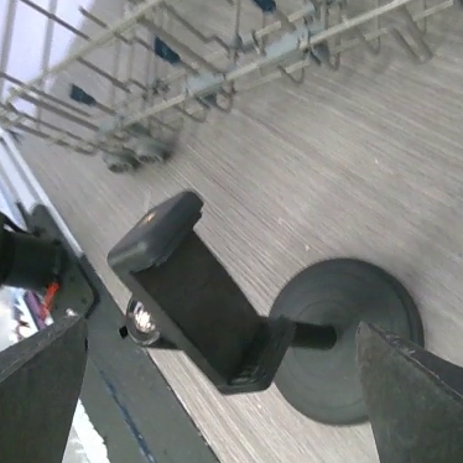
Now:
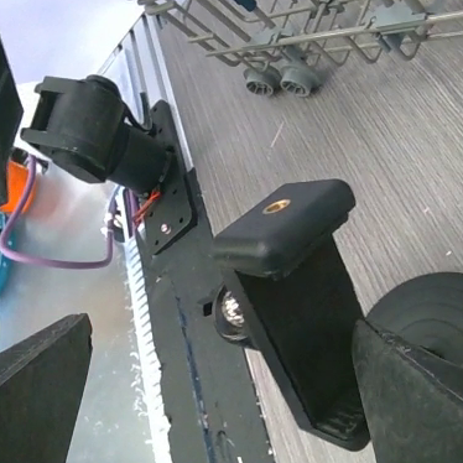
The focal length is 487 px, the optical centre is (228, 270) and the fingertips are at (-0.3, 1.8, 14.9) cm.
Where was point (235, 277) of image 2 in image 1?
[131, 278]
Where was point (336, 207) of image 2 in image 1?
[190, 208]
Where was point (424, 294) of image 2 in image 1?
[303, 286]
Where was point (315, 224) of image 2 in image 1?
[177, 221]
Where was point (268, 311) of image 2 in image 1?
[161, 298]
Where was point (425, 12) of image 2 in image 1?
[222, 73]
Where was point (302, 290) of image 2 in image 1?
[182, 276]
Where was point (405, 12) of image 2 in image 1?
[209, 77]
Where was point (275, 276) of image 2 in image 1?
[157, 262]
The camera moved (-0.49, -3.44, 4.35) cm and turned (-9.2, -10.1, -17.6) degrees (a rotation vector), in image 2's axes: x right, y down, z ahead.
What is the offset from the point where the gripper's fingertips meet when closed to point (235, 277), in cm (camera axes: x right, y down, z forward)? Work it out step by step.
In image 1: (131, 278)
Lens distortion: small
Corrected for the turn = (131, 278) rotated by (9.2, 10.1, 17.6) degrees = (230, 184)
Shift in y = 184 − 277 = -93 px
Pixels from centre = 184 − 270 = -86 px
Depth = (focal length × move down − pixels from centre × move ahead) / shift = (487 × (-3.44) − (-86) × 4.35) / (-93) = (-1675.28 − (-374.1)) / (-93) = -1301.18 / (-93) = 14.0 cm
Right of the camera = (x − centre x) × depth / focal length = (235 − 228) × 14.0 / 487 = 0.2 cm
Down from the camera = (y − centre y) × depth / focal length = (277 − 270) × 14.0 / 487 = 0.2 cm
From the fingertips = (right, down, depth) − fingertips = (0.2, 0.2, 14.0) − (-0.3, 1.8, 14.9) = (0.5, -1.6, -0.9) cm
If I closed now, would that point be between the fingertips? maybe
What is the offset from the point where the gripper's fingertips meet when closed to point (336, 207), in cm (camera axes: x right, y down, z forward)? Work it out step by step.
In image 1: (190, 208)
Lens distortion: small
Corrected for the turn = (190, 208) rotated by (9.2, 10.1, 17.6) degrees = (309, 131)
Shift in y = 131 − 207 = -76 px
Pixels from centre = 131 − 270 = -139 px
Depth = (focal length × move down − pixels from centre × move ahead) / shift = (487 × (-3.44) − (-139) × 4.35) / (-76) = (-1675.28 − (-604.65)) / (-76) = -1070.63 / (-76) = 14.1 cm
Right of the camera = (x − centre x) × depth / focal length = (336 − 228) × 14.1 / 487 = 3.1 cm
Down from the camera = (y − centre y) × depth / focal length = (207 − 270) × 14.1 / 487 = -1.8 cm
From the fingertips = (right, down, depth) − fingertips = (3.1, -1.8, 14.1) − (-0.3, 1.8, 14.9) = (3.4, -3.6, -0.8) cm
If I closed now, would that point be between the fingertips? no
